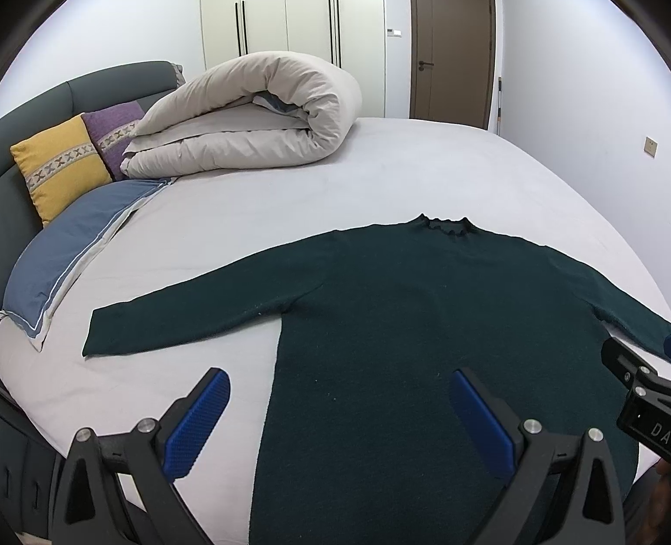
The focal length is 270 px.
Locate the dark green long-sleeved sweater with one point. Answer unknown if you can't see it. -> <403, 304>
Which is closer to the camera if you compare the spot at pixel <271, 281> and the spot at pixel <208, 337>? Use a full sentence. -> Comparing the spot at pixel <271, 281> with the spot at pixel <208, 337>, the nearer to the camera is the spot at pixel <208, 337>.
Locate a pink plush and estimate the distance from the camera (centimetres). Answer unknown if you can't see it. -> unknown
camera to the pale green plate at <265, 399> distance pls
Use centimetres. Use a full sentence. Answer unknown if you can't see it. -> unknown
